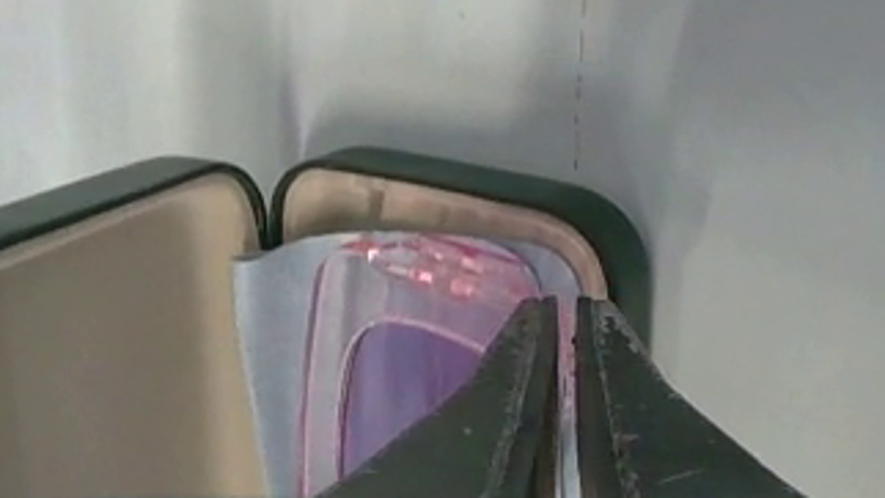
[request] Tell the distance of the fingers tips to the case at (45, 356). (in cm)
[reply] 7.4 centimetres
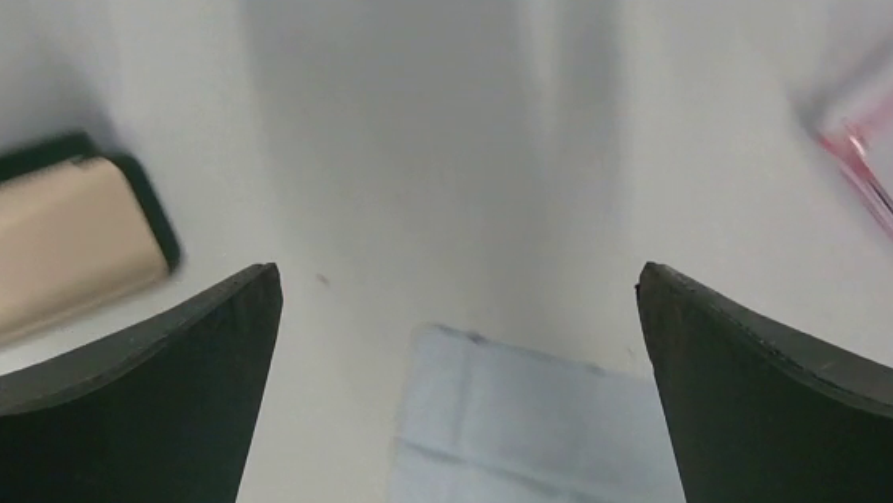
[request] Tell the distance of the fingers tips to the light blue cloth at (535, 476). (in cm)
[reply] 18.6 centimetres
